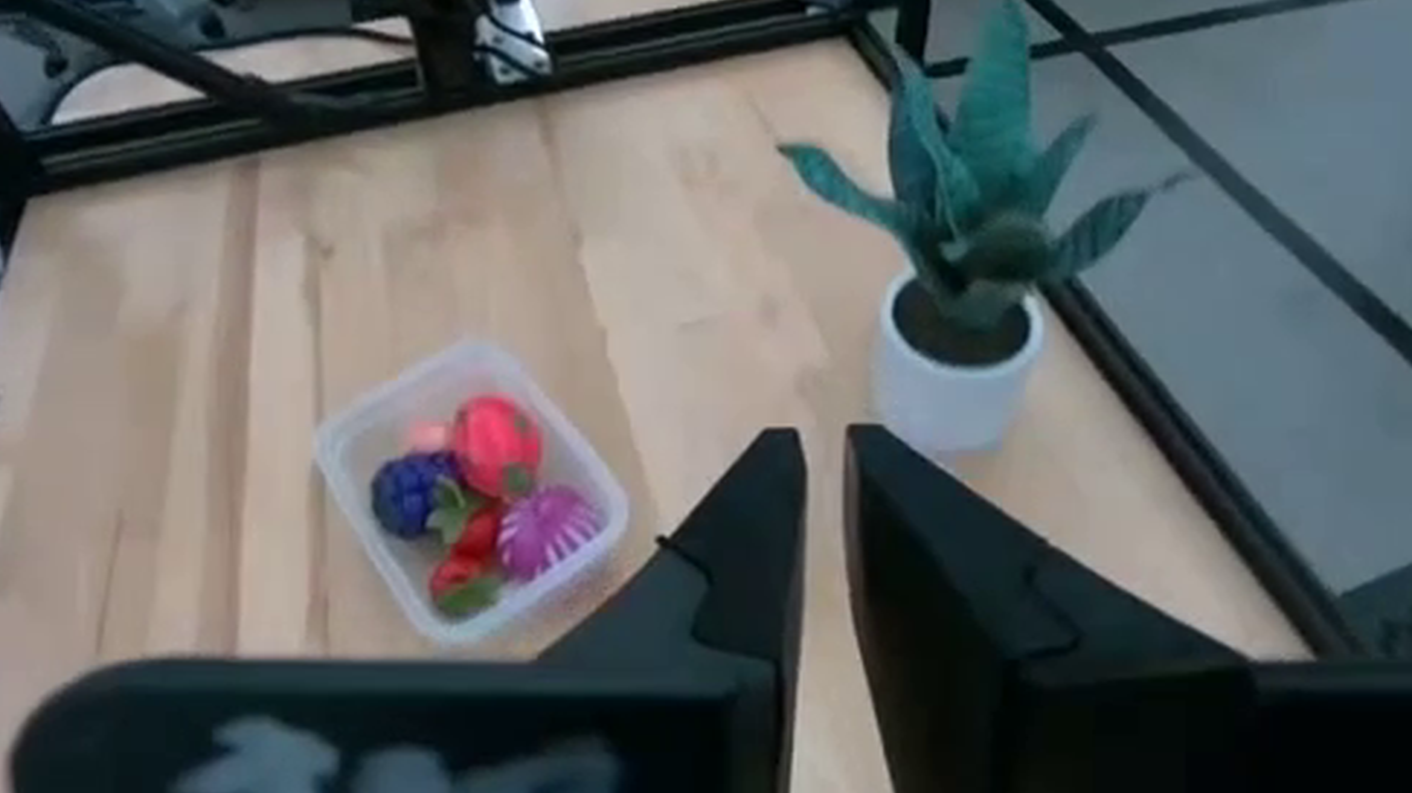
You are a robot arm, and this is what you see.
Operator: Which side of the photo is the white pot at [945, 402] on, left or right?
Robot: Right
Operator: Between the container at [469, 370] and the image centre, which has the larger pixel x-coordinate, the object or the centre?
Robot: The centre
